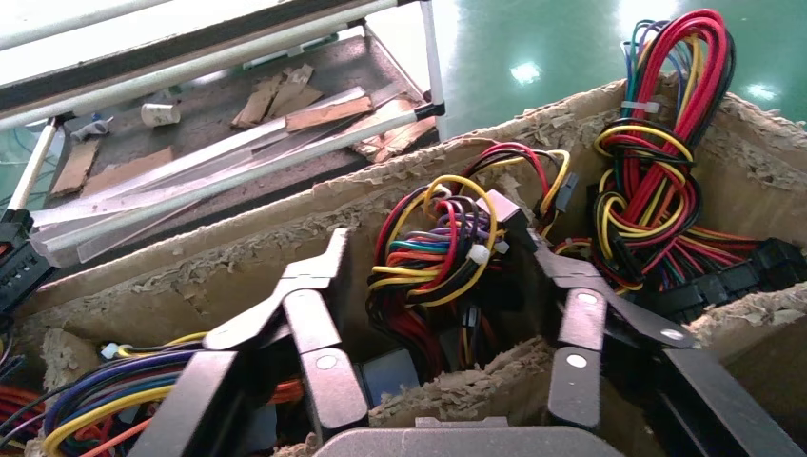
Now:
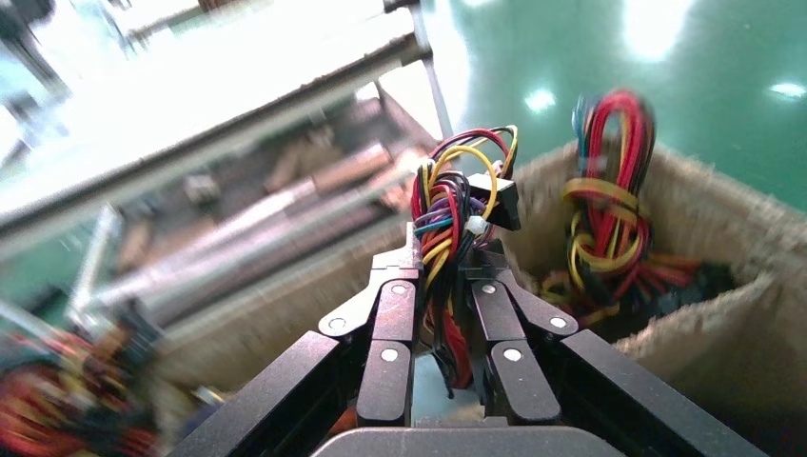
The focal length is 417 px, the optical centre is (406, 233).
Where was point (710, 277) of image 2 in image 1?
[775, 260]
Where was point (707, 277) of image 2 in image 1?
[771, 259]
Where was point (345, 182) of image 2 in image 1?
[320, 125]
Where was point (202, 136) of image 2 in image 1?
[159, 48]
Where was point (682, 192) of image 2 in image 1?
[754, 153]
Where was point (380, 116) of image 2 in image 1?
[364, 59]
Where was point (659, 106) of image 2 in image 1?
hidden
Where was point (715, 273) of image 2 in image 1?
[783, 256]
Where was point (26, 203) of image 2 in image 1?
out of view
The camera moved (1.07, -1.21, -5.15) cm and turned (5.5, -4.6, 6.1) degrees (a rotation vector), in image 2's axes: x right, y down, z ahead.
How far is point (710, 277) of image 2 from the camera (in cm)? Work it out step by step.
Same point in image 1: (775, 260)
Lens distortion: small
Corrected for the turn = (775, 260) rotated by (-5.5, 4.6, -6.1) degrees = (845, 259)
Disparity in x = 845 - 710 = 135 px
Pixels from centre = 845 - 406 = 439 px
Depth = (focal length * move right - pixels from centre * move ahead) / disparity = (417 * 1.07 - 439 * (-5.15)) / 135 = (446.19 - (-2260.85)) / 135 = 2707.04 / 135 = 20.1 cm
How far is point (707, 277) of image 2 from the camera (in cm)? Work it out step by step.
Same point in image 1: (771, 259)
Lens distortion: small
Corrected for the turn = (771, 259) rotated by (-5.5, 4.6, -6.1) degrees = (840, 259)
Disparity in x = 840 - 707 = 133 px
Pixels from centre = 840 - 406 = 434 px
Depth = (focal length * move right - pixels from centre * move ahead) / disparity = (417 * 1.07 - 434 * (-5.15)) / 133 = (446.19 - (-2235.1)) / 133 = 2681.29 / 133 = 20.2 cm
